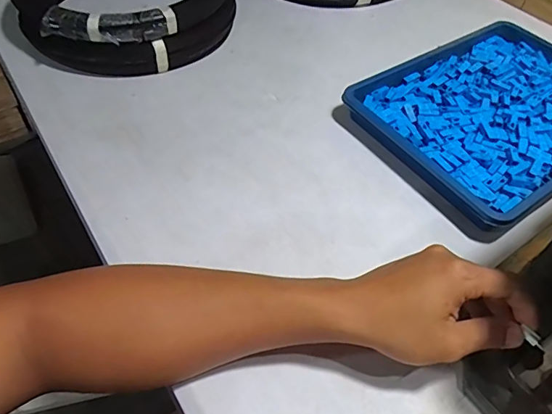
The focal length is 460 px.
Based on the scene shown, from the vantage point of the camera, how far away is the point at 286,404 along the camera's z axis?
13.70 inches

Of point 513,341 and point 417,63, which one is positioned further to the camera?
point 417,63

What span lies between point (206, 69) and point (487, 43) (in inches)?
15.44

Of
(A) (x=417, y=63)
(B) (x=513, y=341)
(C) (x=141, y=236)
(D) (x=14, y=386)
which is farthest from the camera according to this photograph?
(A) (x=417, y=63)

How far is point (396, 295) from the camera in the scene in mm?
320

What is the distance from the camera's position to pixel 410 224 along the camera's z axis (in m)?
0.47

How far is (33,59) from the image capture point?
0.58 meters

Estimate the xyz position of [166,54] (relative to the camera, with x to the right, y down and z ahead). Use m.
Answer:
(-0.140, -0.195, 0.576)

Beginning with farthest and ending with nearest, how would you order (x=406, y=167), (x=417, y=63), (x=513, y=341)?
(x=417, y=63)
(x=406, y=167)
(x=513, y=341)

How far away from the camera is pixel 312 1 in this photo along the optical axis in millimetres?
727

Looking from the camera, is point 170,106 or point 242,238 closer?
point 242,238

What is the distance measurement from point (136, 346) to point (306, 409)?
0.14m

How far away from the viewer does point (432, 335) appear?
31.9 centimetres

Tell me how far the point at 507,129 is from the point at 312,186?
9.65 inches

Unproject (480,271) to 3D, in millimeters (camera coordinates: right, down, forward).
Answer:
(143, 45, 323)

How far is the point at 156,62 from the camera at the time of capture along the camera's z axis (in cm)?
57.5

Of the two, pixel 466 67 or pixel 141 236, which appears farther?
pixel 466 67

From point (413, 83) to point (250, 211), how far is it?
0.28 m

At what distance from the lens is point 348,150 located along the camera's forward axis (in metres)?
0.54

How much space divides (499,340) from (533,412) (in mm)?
62

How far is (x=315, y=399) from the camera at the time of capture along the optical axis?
0.35 m

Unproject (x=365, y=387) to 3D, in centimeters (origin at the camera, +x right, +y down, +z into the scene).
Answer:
(7.1, 14.2, 36.4)

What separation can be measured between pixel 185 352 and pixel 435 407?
0.645 ft
